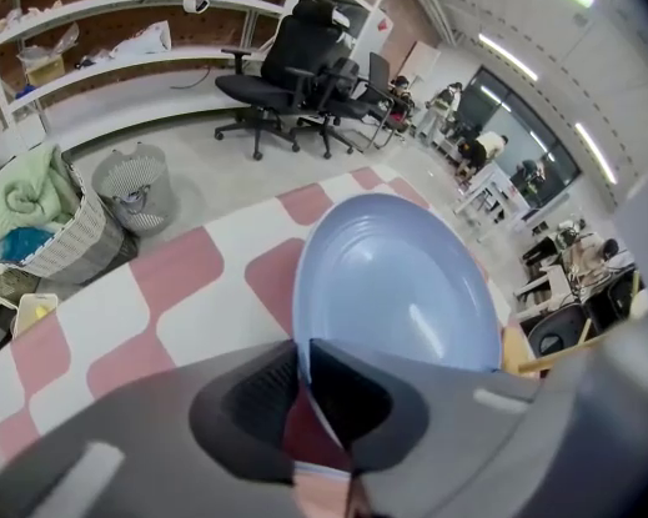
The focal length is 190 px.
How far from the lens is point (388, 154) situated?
2.256 meters

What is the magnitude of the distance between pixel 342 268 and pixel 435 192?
2.759 m

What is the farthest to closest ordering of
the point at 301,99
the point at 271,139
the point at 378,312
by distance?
the point at 271,139, the point at 301,99, the point at 378,312

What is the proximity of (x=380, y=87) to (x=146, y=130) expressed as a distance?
2.236 metres

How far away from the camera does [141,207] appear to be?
46.7 cm

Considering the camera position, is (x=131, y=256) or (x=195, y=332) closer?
(x=195, y=332)

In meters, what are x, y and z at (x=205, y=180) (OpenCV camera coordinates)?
(-0.698, -0.472, 0.926)

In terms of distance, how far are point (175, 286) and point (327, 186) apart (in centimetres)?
20.0

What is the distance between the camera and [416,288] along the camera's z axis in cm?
17.6

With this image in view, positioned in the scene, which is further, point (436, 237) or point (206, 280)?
point (436, 237)

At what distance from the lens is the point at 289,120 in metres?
1.606

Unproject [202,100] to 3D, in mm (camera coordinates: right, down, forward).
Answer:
(-950, -1307, 1037)

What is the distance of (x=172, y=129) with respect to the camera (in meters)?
0.995

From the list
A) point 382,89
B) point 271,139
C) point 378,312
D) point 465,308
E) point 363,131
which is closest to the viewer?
point 378,312

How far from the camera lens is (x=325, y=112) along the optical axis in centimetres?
135.0

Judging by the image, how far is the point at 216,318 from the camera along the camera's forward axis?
0.115 meters

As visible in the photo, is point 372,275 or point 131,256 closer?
point 372,275

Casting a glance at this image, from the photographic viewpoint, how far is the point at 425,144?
3675 millimetres

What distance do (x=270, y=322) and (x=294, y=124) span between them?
2.051 m

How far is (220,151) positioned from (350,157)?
120.4 centimetres

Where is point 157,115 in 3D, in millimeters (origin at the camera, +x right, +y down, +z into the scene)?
(-1142, -1025, 799)

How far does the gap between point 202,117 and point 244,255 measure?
6.151 ft

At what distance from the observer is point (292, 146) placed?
1364 millimetres
